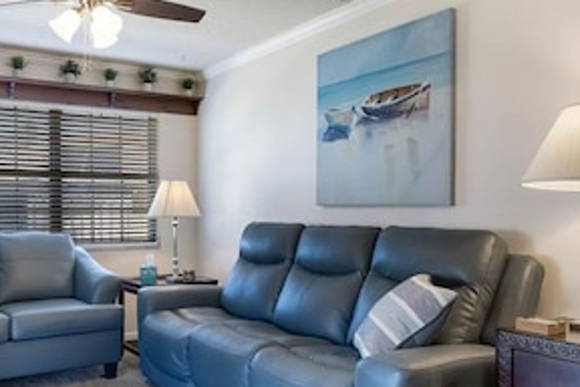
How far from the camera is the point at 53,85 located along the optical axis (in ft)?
14.6

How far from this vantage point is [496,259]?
8.97 feet

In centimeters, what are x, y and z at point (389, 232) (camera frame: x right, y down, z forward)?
(49, 21, 313)

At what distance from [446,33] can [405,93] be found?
363 mm

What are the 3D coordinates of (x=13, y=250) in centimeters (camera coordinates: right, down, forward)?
(-199, 41, 393)

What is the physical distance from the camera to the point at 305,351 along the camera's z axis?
2.69 metres

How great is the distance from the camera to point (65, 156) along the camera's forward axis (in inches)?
181

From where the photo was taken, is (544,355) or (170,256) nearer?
(544,355)

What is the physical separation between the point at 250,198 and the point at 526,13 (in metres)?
2.33

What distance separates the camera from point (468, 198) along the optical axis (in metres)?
3.08

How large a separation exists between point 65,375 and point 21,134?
1.93 m

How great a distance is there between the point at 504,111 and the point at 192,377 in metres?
2.02

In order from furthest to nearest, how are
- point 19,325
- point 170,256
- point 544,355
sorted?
point 170,256, point 19,325, point 544,355

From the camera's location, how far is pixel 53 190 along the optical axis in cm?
454

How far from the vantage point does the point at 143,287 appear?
375 cm

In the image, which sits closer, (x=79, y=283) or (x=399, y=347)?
(x=399, y=347)

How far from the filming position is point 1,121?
14.1 feet

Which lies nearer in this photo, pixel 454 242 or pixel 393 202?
pixel 454 242

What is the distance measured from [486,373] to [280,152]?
2.34m

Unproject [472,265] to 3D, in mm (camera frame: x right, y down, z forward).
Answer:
(782, 323, 2726)

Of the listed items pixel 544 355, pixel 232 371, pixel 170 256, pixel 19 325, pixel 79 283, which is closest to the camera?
pixel 544 355

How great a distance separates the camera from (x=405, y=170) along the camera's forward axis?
11.0 ft

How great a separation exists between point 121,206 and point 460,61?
3002mm
